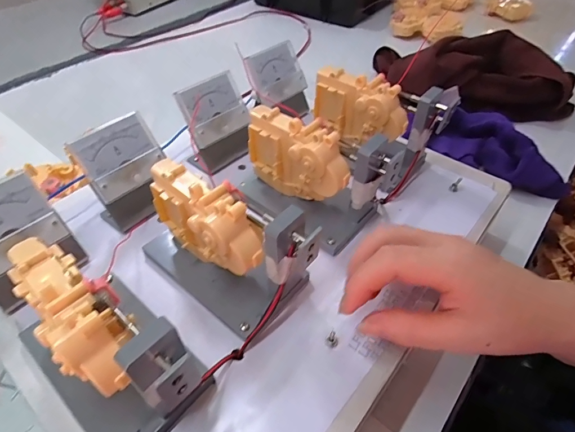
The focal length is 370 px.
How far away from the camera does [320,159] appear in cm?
28.0

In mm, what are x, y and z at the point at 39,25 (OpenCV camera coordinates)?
(-570, -438, 858)

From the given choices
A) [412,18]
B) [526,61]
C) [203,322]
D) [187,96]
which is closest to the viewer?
[203,322]

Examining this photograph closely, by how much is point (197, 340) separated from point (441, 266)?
0.165 meters

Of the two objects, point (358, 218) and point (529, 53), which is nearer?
point (358, 218)

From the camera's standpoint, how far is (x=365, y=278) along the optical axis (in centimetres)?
22.4

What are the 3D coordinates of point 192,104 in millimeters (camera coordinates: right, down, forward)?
(-89, -105, 349)

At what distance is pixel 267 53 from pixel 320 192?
195 mm

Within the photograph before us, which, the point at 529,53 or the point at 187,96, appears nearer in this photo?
the point at 187,96

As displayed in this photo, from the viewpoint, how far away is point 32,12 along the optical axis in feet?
2.762

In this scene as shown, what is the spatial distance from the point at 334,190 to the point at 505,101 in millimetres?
418

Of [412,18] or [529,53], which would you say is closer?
[529,53]

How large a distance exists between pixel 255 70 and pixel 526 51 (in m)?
0.418

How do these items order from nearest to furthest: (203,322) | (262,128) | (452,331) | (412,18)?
(452,331), (203,322), (262,128), (412,18)

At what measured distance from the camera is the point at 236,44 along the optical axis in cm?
78.9

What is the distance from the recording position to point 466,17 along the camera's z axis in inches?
35.04

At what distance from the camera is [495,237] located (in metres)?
0.410

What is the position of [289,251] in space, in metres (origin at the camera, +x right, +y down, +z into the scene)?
(0.001, 0.022, 0.234)

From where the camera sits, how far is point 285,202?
1.107ft

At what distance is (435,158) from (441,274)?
21.3 centimetres

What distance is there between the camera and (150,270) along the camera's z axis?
29.5 centimetres

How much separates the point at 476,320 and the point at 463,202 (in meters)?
0.165

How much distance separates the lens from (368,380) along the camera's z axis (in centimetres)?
23.9
